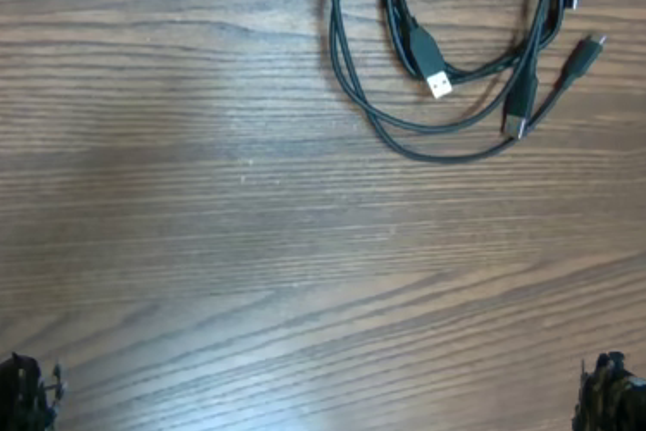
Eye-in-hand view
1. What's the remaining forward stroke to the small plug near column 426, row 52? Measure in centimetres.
25.0cm
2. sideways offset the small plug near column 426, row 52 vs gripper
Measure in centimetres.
Right by 5.9cm
